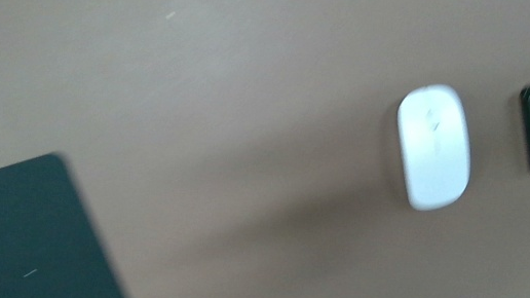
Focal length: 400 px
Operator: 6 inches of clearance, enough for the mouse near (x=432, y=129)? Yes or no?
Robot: Yes
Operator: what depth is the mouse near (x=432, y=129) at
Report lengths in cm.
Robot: Approx. 36.3 centimetres
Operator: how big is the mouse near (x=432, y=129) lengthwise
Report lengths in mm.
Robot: Approx. 116 millimetres
